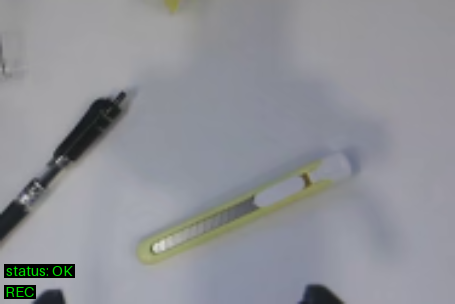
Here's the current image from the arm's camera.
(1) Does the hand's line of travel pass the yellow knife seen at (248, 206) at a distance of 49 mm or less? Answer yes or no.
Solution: no
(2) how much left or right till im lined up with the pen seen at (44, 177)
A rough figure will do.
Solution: left: 76 mm
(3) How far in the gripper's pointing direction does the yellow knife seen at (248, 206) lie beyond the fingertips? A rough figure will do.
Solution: ~172 mm
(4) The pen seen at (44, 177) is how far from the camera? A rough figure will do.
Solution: ~338 mm
